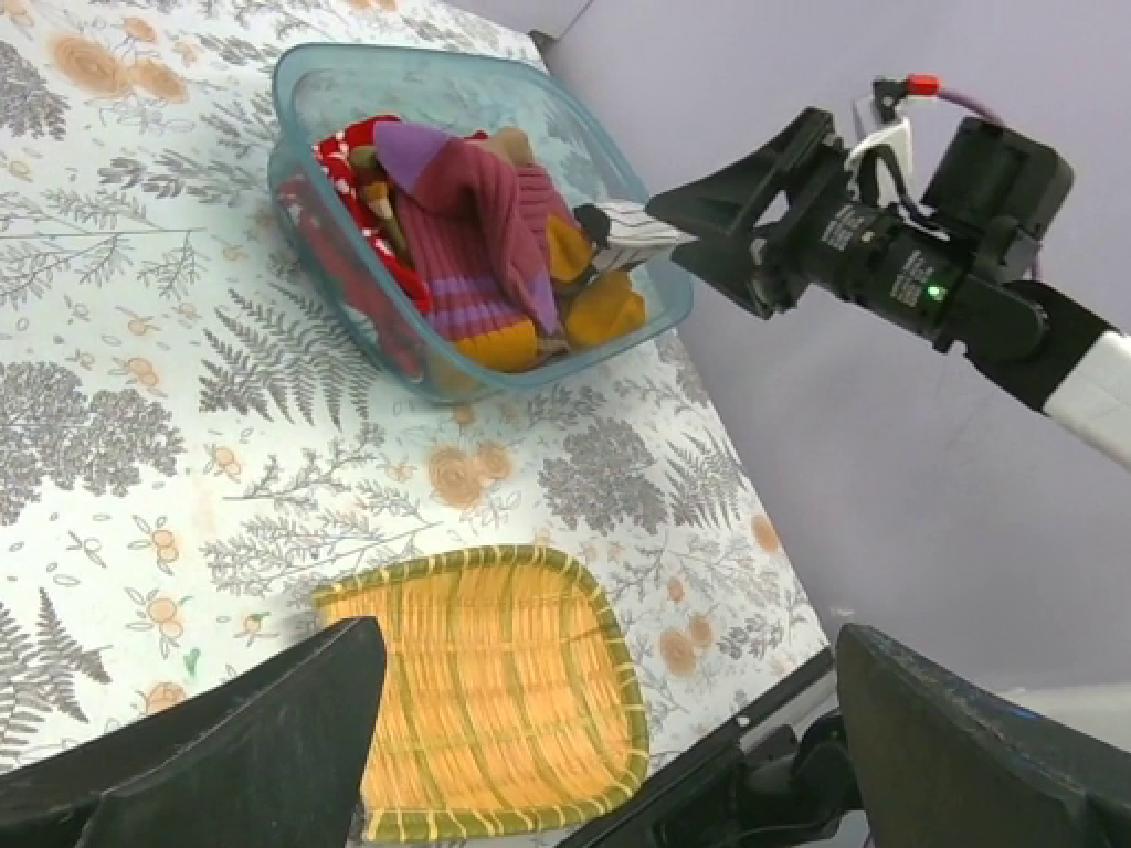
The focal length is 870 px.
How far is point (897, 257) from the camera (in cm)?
47.5
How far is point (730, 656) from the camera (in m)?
0.71
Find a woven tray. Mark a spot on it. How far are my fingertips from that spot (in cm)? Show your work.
Where the fingertips would meet: at (606, 643), depth: about 14.9 cm
Woven tray: at (511, 727), depth: about 50.9 cm
Forward = object depth - fingertip depth = 50.9 - 14.9 = 36.0 cm
Right of the fingertips: about -5.9 cm
Down from the fingertips: about 9.3 cm
Total distance = sqrt(forward^2 + right^2 + down^2) = sqrt(36.0^2 + (-5.9)^2 + 9.3^2) = 37.6 cm
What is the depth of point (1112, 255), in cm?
68.7
